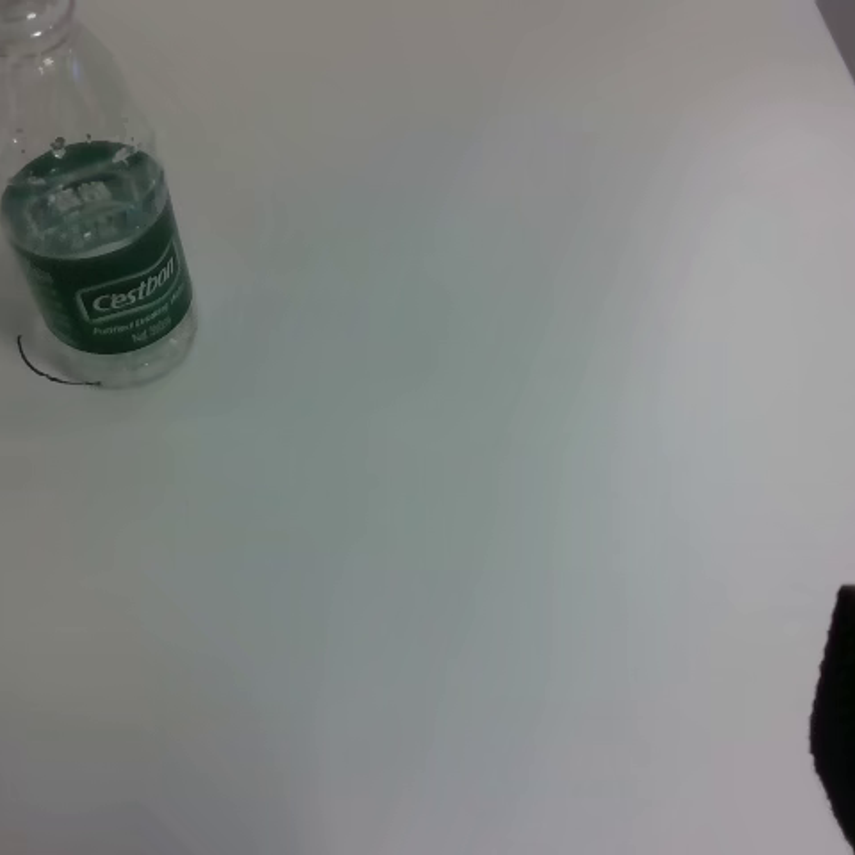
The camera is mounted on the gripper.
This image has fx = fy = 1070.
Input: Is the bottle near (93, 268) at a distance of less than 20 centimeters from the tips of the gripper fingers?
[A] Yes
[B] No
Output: [B]
